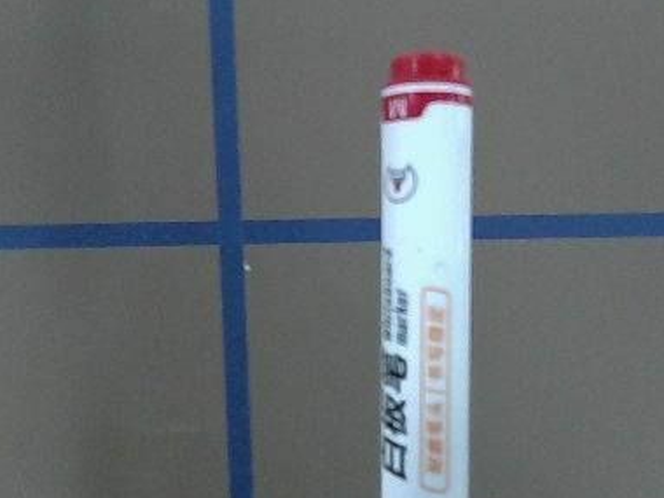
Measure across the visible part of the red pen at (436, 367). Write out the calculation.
Real size ≈ 1.4 cm
Edge pixels: (379, 367), (468, 368)
Apparent size = √((468 - 379)² + (368 - 367)²) = 89 px
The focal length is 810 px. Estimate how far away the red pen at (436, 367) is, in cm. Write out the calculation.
Distance from the camera = focal length × real size / apparent size = 810 × 1.4 / 89 = 12.7 cm
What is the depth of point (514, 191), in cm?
33.6
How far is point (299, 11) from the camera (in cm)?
33.1
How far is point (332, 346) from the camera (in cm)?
33.7
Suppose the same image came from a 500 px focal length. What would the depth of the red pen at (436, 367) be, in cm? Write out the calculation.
Distance from the camera = focal length × real size / apparent size = 500 × 1.4 / 89 = 7.9 cm
